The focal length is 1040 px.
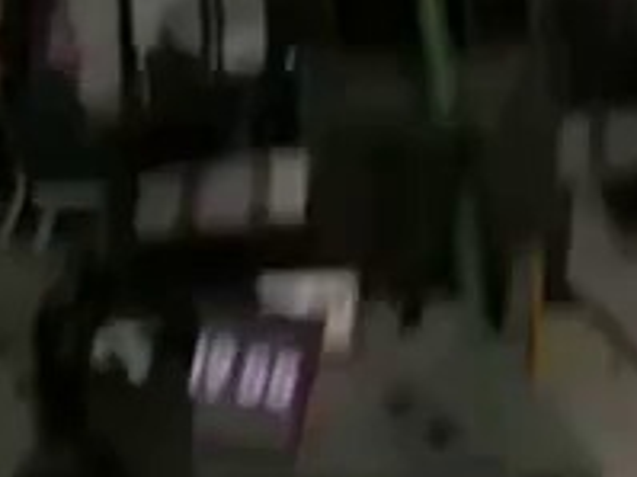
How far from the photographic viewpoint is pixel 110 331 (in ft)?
2.220

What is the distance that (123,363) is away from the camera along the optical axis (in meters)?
0.670

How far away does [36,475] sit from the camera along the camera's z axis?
109.2cm

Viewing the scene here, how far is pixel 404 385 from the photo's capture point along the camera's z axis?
113.2 cm

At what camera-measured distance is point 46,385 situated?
67.3 centimetres

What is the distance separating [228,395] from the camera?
39.32 inches

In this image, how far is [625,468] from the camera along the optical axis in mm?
3097

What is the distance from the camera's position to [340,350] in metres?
1.234

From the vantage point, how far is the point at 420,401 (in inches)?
43.06
